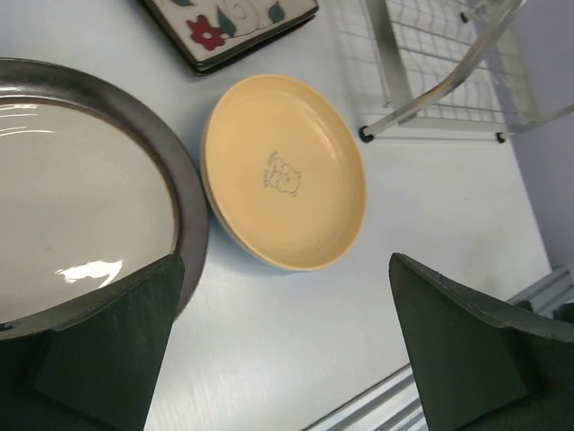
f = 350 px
Query: To line up with the glossy cream plate at x=86, y=206, does the gripper go right or left?
Result: left
Query: Measured against the tan plate at x=283, y=171, does the glossy cream plate at x=86, y=206 sit left or right in the frame?
Result: left
